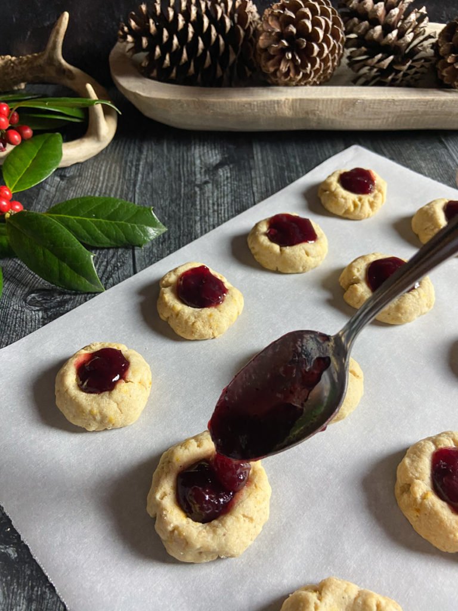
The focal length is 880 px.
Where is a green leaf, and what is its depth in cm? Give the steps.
Pixel: (107, 221)
Edge pixels: (46, 212), (166, 230)
Apparent span = √((166 − 46)² + (230 − 212)²) = 121 px
Actual span ≈ 5.6 cm
Distance from the camera = focal length × actual span / apparent span = 880 × 5.6 / 121 = 40.7 cm
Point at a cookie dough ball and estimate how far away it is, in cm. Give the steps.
Pixel: (216, 530)
Edge pixels: (154, 474), (254, 539)
Apparent span = √((254 − 154)² + (539 − 474)²) = 119 px
Actual span ≈ 4.3 cm
Distance from the camera = focal length × actual span / apparent span = 880 × 4.3 / 119 = 31.8 cm
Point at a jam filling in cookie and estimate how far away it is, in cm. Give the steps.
Pixel: (210, 487)
Edge pixels: (181, 508), (248, 462)
Apparent span = √((248 − 181)² + (508 − 462)²) = 81 px
Actual span ≈ 2.9 cm
Distance from the camera = focal length × actual span / apparent span = 880 × 2.9 / 81 = 31.5 cm
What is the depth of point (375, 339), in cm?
38.2
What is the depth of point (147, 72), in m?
0.472
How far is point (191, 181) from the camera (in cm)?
46.4
